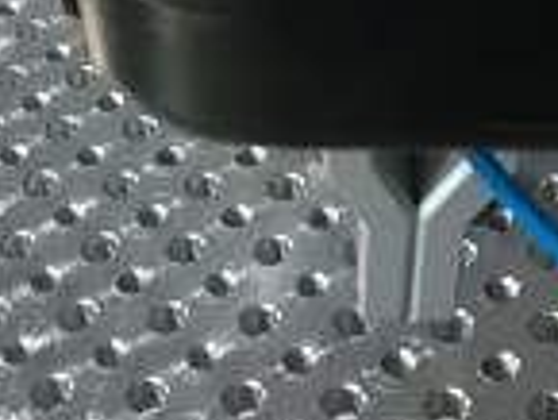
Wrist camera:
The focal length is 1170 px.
Query: Is pixel column 175, row 233 at less than 110 mm from the camera? Yes or no?
Result: No.
Query: distance camera pixel column 40, row 52
Result: Seen from the camera, pixel column 40, row 52 lies at a depth of 320 mm.
Query: How much distance separates the camera from pixel column 190, row 398?
Result: Measured from the camera, pixel column 190, row 398 is 234 mm away.
Query: How far does pixel column 359, row 321 lie from the point of view of this shot?
Result: From where the picture was taken, pixel column 359, row 321 is about 245 mm away.
Query: Which has the larger depth value, pixel column 163, row 410 or pixel column 78, row 206?
Result: Between pixel column 78, row 206 and pixel column 163, row 410, the one that lies farther from the camera is pixel column 78, row 206.
